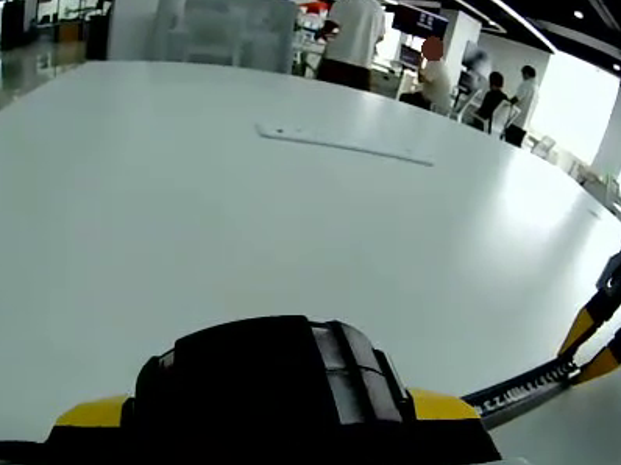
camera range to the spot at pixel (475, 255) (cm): 31.8
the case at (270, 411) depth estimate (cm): 6.4
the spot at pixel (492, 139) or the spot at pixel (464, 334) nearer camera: spot at pixel (464, 334)
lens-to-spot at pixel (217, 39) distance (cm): 90.1
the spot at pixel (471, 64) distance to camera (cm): 466.9
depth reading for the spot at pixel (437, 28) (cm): 339.9
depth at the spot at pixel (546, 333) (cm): 24.2
